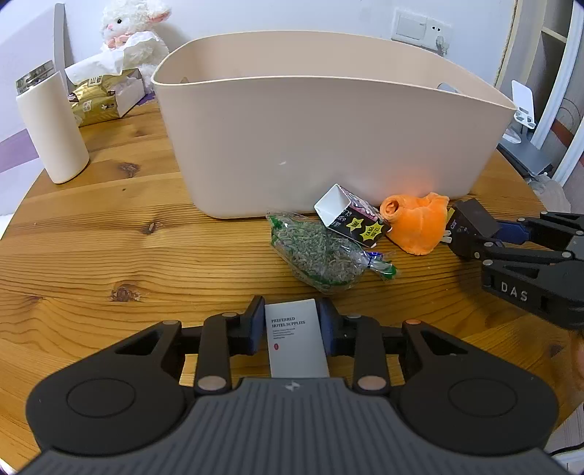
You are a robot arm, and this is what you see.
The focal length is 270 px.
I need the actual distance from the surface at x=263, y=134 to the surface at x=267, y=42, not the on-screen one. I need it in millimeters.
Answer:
From the surface at x=263, y=134 to the surface at x=267, y=42 it is 203 mm.
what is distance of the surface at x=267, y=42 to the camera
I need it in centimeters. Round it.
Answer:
The surface at x=267, y=42 has a depth from the camera of 26 cm.
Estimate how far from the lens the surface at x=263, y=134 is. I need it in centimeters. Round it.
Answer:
The surface at x=263, y=134 sits 15 cm from the camera.
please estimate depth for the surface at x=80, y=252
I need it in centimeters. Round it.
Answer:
Along the camera's viewing axis, the surface at x=80, y=252 is 19 cm out.
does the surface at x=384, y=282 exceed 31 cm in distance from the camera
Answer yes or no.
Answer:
no
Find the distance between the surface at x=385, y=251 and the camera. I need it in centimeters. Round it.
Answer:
The surface at x=385, y=251 has a depth from the camera of 21 cm.
